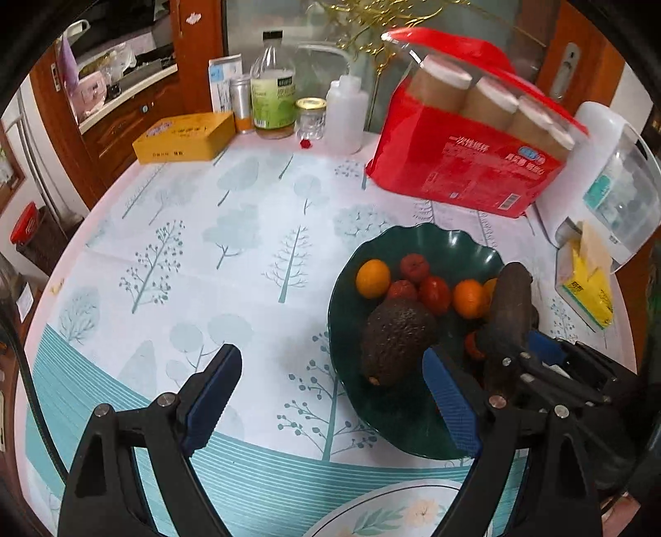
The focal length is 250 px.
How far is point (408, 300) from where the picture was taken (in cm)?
18.3

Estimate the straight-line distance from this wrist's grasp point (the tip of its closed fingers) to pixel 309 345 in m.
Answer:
0.091

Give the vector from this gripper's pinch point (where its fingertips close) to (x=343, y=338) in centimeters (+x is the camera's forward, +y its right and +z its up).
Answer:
(6.8, 1.2, -1.2)

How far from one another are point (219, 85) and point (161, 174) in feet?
0.674

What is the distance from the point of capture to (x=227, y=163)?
0.342m

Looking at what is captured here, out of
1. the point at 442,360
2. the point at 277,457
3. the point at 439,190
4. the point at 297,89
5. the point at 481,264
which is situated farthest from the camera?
the point at 297,89

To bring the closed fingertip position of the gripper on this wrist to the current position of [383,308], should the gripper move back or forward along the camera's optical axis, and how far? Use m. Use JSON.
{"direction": "forward", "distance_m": 0.051}

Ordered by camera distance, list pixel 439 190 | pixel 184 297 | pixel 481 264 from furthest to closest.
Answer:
pixel 439 190 → pixel 481 264 → pixel 184 297

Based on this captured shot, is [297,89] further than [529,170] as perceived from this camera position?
Yes

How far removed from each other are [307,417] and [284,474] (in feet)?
0.183

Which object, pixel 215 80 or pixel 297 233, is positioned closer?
pixel 297 233

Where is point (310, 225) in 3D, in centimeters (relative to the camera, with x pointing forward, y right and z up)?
(28.6, -2.1, 6.2)

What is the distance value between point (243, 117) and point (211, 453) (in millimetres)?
484

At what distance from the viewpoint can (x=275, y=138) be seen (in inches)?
15.09

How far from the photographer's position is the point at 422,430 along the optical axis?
17.2 centimetres

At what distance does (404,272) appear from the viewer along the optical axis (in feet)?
0.773

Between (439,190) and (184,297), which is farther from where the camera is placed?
(439,190)

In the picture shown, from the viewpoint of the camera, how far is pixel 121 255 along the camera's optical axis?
0.245 metres

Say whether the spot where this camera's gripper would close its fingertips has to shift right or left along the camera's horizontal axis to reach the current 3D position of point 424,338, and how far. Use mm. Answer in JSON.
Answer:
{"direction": "right", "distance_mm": 68}

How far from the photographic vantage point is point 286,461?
6.47 inches

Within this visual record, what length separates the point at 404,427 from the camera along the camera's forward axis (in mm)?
172

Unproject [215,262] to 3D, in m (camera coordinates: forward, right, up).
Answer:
(0.252, -0.120, 0.019)

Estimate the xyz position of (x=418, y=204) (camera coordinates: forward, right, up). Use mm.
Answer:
(325, 123, 104)

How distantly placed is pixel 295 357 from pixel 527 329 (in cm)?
18.8

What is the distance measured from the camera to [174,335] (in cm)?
20.7

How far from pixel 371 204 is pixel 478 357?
0.728 ft

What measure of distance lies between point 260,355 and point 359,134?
34.3 centimetres
